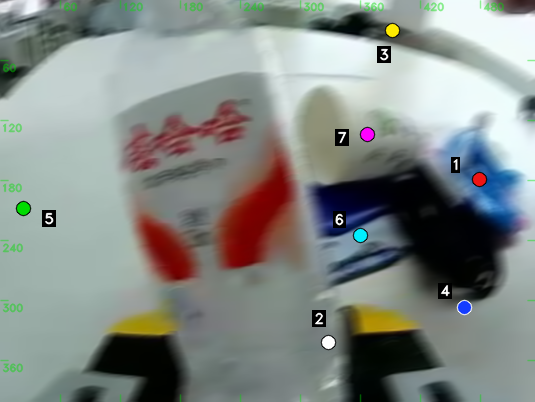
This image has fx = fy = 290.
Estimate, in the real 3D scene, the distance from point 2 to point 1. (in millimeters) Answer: 204
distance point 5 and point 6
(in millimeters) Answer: 257
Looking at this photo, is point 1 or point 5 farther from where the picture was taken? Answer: point 1
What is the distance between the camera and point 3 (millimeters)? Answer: 2164
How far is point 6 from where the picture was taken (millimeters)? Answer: 182
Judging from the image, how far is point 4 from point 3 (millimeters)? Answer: 2827
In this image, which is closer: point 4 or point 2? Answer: point 2
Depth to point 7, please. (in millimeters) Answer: 187
